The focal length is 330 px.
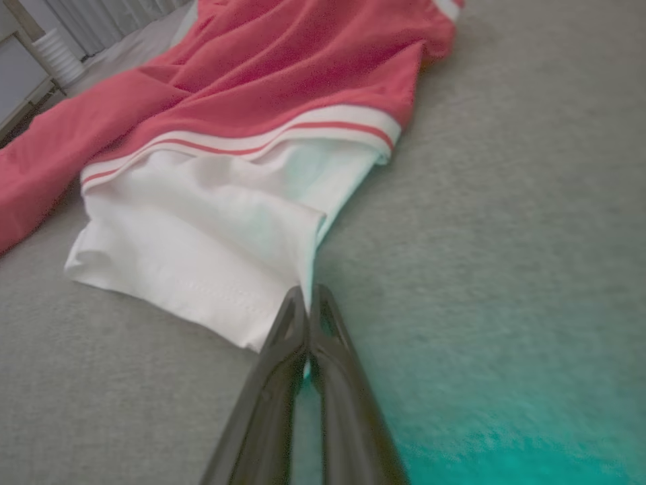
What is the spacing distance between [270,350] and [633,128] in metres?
0.12

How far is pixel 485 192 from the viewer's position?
0.10 metres

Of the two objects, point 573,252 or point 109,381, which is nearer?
point 573,252

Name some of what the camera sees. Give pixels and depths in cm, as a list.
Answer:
- white sleeve [196,256]: 12.2 cm

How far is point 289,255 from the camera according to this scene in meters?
0.11

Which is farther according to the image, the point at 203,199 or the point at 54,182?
the point at 54,182

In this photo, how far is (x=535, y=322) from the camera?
0.08 m

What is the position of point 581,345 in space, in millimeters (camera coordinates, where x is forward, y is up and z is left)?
(77, -24, -60)

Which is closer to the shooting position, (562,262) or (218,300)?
(562,262)

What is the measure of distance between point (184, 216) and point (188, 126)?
0.156 feet

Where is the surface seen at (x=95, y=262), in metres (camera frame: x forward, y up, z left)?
(0.137, -0.008, 0.099)

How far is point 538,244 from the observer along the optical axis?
3.62 inches

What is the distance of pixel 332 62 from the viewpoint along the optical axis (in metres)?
0.14

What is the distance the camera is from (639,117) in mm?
104

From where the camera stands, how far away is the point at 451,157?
4.58 inches

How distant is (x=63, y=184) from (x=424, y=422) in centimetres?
20.5

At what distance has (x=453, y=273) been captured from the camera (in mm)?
94

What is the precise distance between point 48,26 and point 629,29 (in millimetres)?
4028
